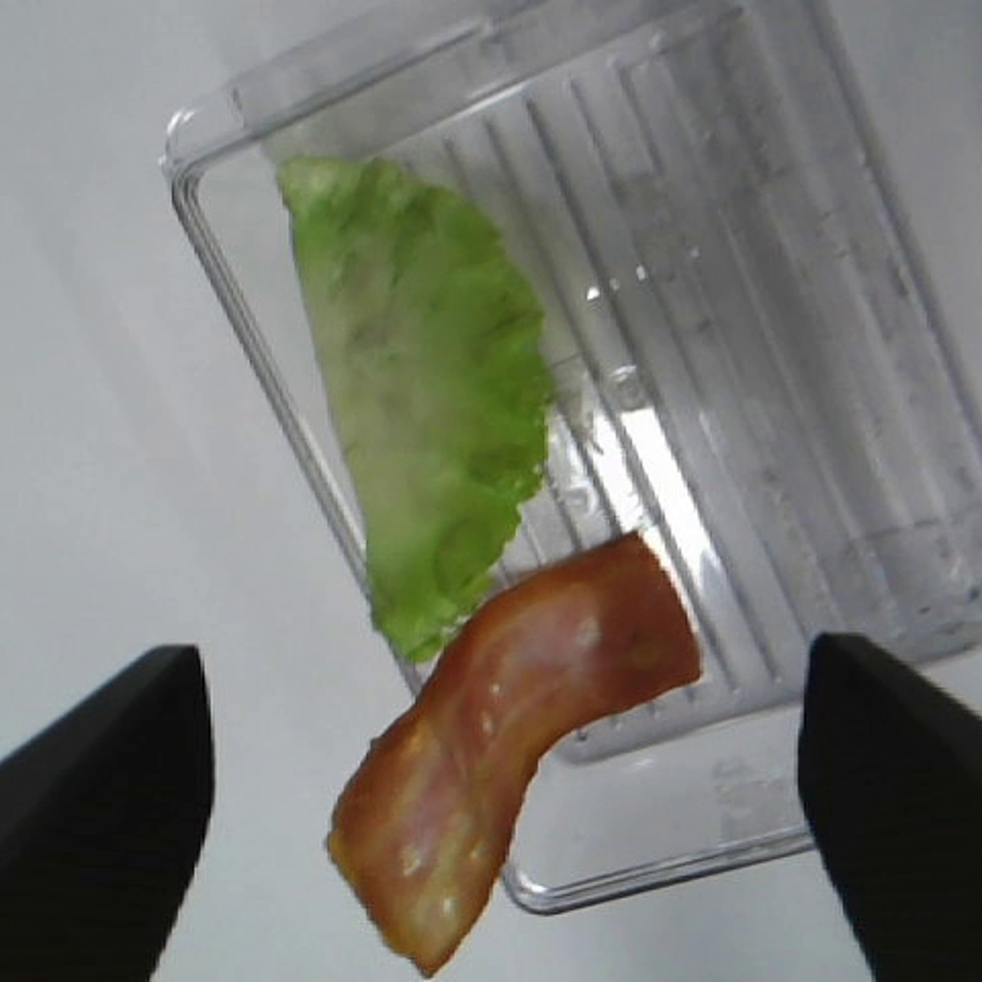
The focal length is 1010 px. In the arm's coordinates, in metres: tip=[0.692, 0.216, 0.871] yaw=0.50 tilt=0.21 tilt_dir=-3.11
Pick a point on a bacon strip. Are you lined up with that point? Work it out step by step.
Bacon strip: pixel (590, 639)
Spot straight below the gripper: (596, 425)
Error right in the picture ~ 0.001 m
Error up in the picture ~ -0.056 m
Picture right, in the arm's axes = (cos(yaw), sin(yaw)) = (cos(0.50), sin(0.50)) = (0.878, 0.479)
Picture up, in the arm's axes = (-sin(yaw), cos(yaw)) = (-0.479, 0.878)
Move = error right * picture right + error up * picture up = 0.001 * (0.878, 0.479) + (-0.056) * (-0.479, 0.878) = (0.028, -0.049) m
Goal = tip + move = (0.692, 0.216) + (0.028, -0.049) = (0.720, 0.167) m
Length of the move = sqrt(0.028**2 + (-0.049)**2) = 0.056 m
Lined up (within 0.02 m)? 0.056 >= 0.02, so no
